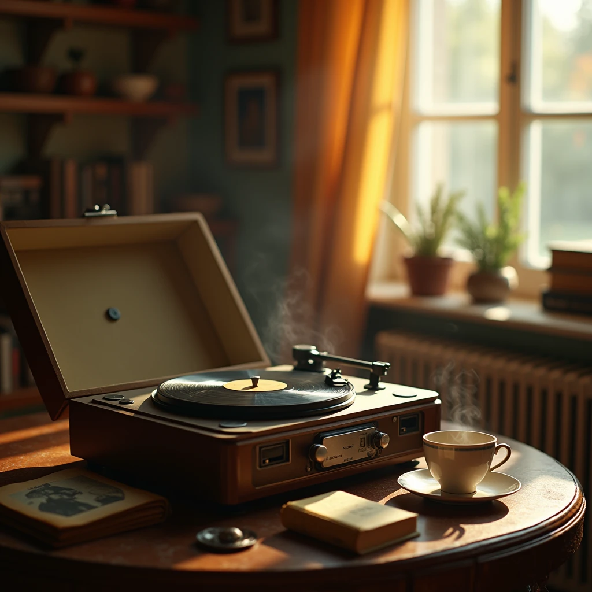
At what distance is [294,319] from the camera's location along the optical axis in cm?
282

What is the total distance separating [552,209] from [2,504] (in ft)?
6.43

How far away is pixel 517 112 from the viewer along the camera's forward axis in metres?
2.59

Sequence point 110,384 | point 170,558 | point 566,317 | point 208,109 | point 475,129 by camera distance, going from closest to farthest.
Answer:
point 170,558
point 110,384
point 566,317
point 475,129
point 208,109

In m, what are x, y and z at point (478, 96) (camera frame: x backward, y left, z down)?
(-2.74, -0.59, -0.65)

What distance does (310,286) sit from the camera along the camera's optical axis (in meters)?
2.77

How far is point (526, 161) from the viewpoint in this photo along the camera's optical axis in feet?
8.54

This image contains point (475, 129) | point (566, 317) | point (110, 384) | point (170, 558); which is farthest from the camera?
point (475, 129)

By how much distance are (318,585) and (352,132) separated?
74.8 inches

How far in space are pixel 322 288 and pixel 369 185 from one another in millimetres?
377

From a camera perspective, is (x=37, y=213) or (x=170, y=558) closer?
(x=170, y=558)

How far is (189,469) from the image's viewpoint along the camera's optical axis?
112 centimetres

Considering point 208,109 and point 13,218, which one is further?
point 208,109

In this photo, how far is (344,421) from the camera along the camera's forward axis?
1.21 m

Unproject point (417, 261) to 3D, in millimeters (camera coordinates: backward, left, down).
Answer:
(-2670, -384, -109)

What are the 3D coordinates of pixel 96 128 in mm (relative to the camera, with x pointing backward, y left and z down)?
(-3088, 729, -613)

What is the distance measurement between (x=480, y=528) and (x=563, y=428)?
3.85ft

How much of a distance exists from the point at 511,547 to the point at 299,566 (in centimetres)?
28

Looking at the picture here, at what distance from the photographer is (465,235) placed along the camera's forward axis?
2557 mm

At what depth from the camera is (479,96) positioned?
2.74 m

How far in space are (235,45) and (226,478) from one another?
2.41 m

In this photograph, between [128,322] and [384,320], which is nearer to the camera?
[128,322]

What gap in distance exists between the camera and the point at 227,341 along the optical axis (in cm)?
168
